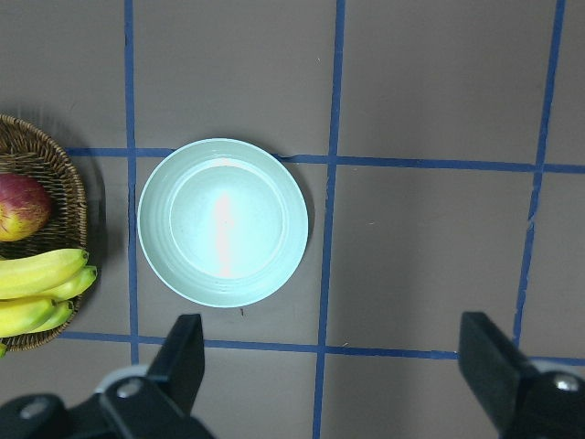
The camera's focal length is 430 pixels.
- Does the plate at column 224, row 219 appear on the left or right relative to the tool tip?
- Left
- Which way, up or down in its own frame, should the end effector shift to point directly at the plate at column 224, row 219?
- Down
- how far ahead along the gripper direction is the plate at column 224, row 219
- 13.8in
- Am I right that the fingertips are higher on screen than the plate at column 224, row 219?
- No
